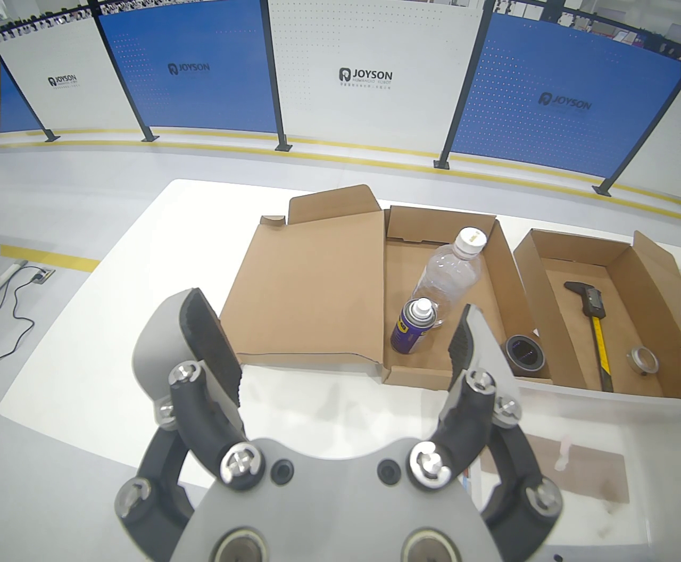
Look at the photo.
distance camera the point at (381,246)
Somewhere near 43.7 centimeters.

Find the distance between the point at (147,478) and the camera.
Close to 6.7 centimeters.

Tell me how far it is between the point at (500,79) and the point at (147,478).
Somewhere around 259.2 centimeters.

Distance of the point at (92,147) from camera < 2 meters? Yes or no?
No.

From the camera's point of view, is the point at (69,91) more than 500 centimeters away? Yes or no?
No.

